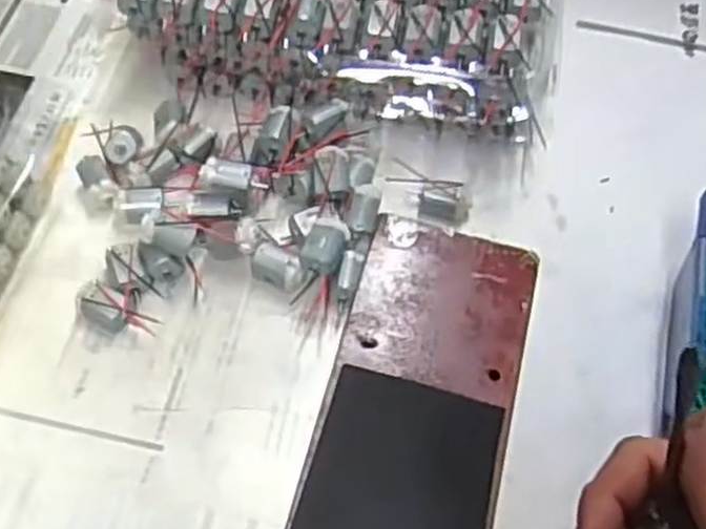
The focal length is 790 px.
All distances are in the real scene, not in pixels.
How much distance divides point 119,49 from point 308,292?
21.5cm

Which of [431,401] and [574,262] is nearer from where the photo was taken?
[431,401]

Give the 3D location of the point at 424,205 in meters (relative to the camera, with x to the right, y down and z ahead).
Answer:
(0.038, -0.032, 0.448)

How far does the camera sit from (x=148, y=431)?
0.37m

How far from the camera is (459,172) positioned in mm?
472

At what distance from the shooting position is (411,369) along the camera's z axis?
14.60 inches

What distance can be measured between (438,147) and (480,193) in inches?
1.62

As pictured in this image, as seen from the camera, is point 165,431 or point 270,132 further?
point 270,132

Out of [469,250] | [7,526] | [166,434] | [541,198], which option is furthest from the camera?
[541,198]

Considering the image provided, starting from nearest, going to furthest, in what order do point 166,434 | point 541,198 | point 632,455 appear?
point 632,455
point 166,434
point 541,198

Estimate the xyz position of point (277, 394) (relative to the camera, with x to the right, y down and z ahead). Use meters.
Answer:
(-0.038, 0.064, 0.387)

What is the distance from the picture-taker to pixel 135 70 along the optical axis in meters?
0.49

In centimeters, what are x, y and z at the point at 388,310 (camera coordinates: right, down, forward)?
(1.6, 2.3, 39.0)

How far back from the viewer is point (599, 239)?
0.45 metres

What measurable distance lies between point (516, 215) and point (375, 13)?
0.14m

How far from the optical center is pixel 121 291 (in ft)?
1.28

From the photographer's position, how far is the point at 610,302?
1.412 feet

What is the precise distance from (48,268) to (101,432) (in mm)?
102

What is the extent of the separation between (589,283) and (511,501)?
13.8cm

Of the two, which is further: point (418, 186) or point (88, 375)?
point (418, 186)

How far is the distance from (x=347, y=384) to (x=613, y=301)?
6.24 inches

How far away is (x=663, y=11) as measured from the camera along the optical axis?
568 mm

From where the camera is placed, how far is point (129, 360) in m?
0.39
